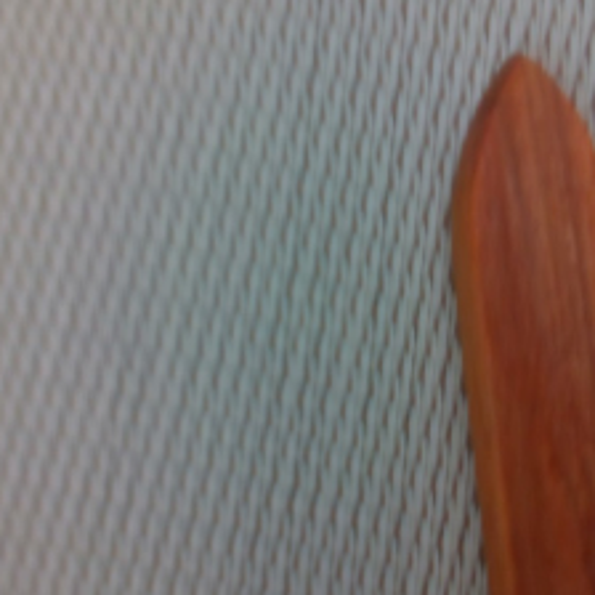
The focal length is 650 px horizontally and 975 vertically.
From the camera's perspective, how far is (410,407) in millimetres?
83

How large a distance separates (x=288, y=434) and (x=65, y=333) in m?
0.03

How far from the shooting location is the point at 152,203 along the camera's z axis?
84mm

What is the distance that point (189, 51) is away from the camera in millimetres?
85

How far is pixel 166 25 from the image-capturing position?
0.09 meters

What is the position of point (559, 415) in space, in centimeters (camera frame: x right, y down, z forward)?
(2.8, 0.9, 7.4)

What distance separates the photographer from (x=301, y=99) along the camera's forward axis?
0.279ft

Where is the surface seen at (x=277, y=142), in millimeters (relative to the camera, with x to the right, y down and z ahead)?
(-4, -14, 85)

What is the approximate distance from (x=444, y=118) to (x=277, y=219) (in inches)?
0.93

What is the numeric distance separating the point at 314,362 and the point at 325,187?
0.01 metres

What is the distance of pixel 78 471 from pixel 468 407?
0.05 metres

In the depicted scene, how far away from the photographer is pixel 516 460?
0.240 ft

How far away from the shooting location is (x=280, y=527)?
3.24 inches

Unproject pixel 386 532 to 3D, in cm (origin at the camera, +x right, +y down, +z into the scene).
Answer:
(1.0, 2.0, 8.2)

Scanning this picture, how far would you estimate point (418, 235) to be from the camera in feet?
0.28

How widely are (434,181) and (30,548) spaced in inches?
2.33

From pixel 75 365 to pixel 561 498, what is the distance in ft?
0.19

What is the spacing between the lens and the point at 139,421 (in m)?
0.08
